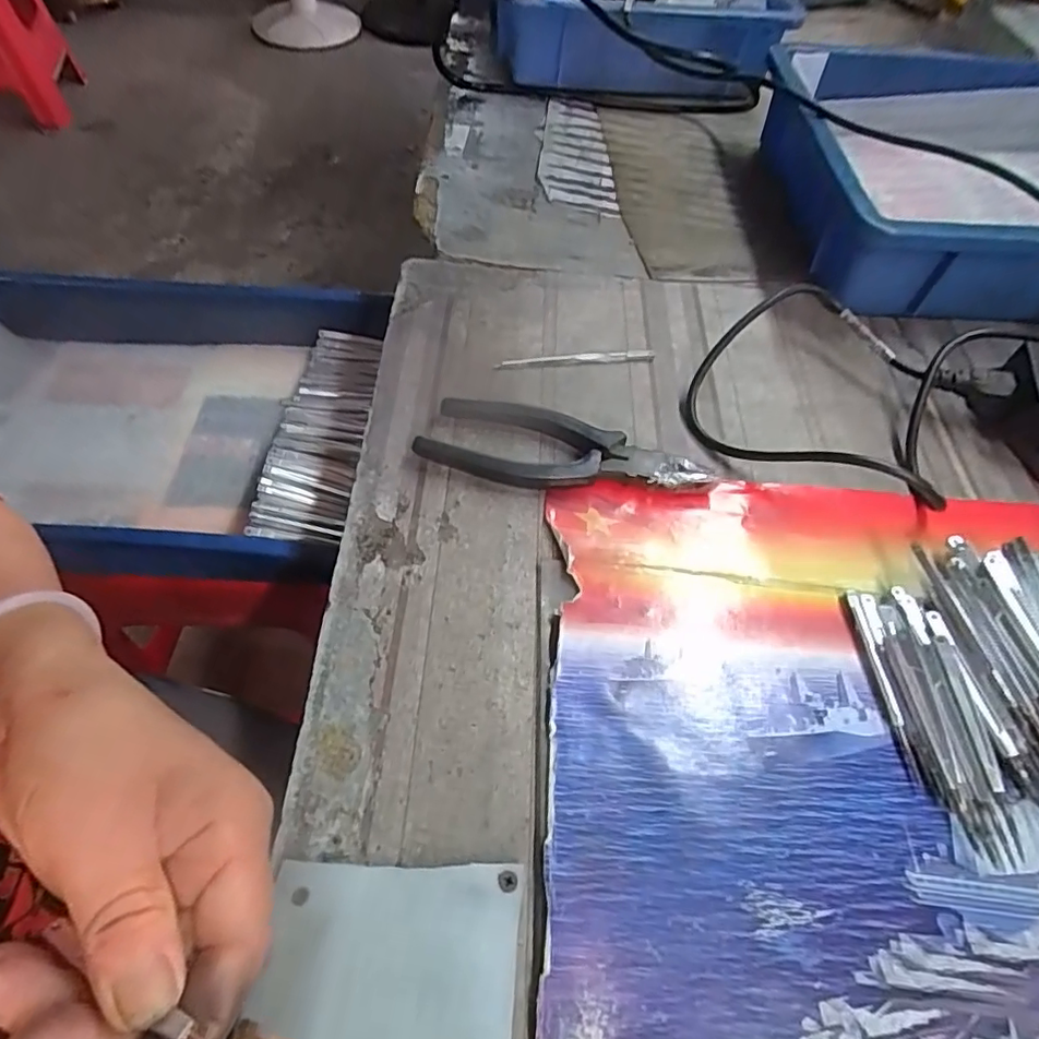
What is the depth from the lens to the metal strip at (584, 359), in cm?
41.1
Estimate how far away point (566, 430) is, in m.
0.34
